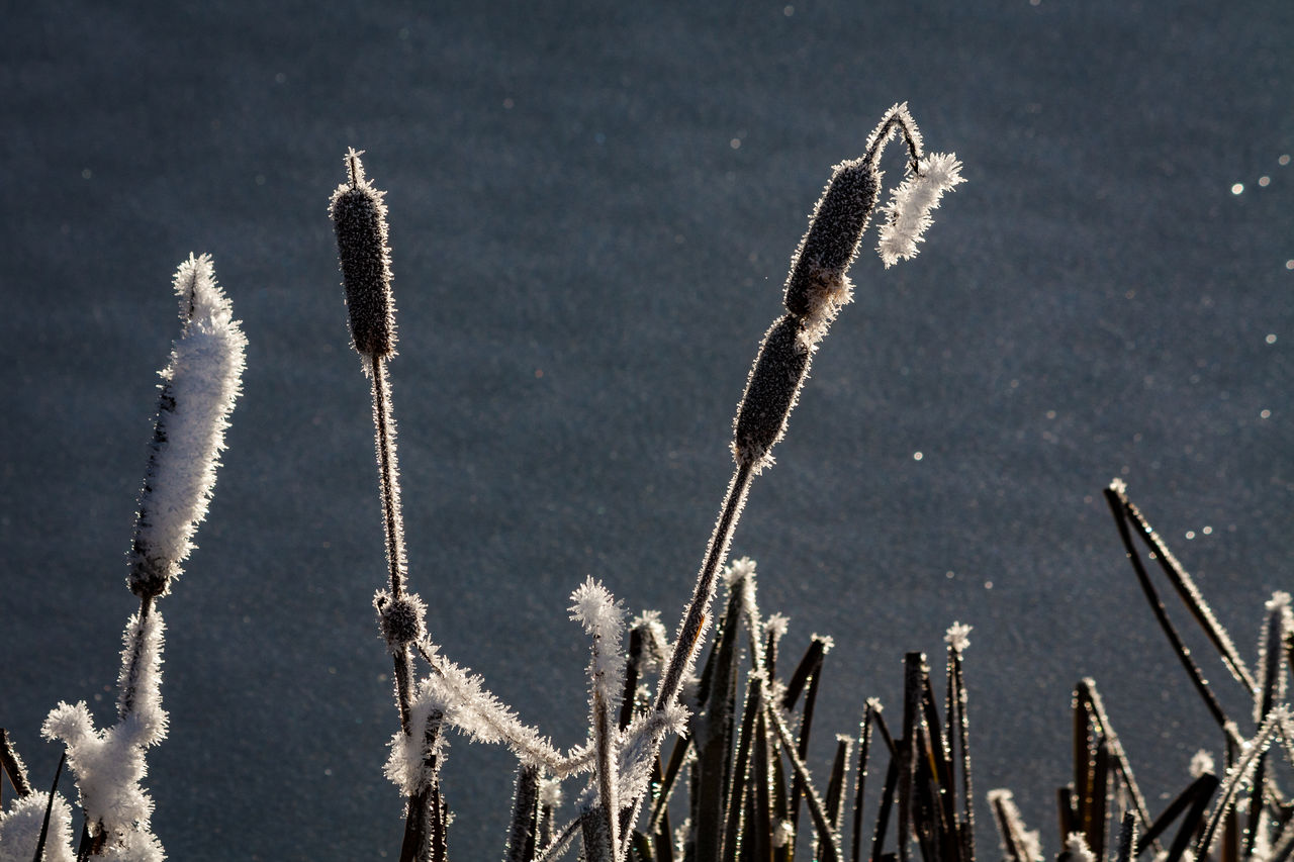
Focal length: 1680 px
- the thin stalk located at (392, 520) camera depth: 89.5 cm.
